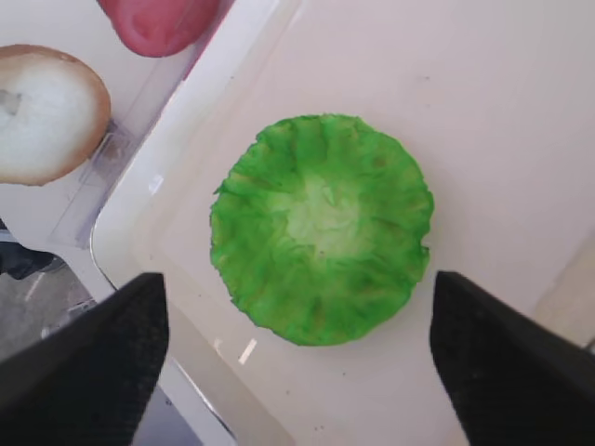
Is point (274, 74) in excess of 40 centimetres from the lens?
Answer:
No
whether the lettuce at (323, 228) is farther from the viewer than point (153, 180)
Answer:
No
